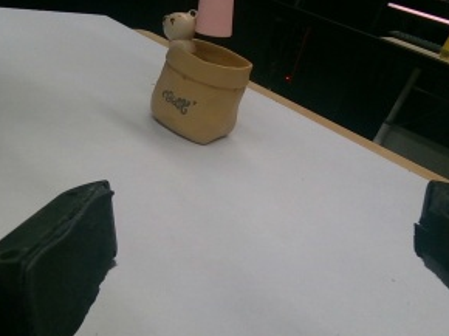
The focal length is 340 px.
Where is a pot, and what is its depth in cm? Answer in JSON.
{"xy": [197, 101], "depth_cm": 29.6}
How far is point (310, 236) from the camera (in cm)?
24.8
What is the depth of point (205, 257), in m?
0.202
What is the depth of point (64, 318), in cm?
6.5
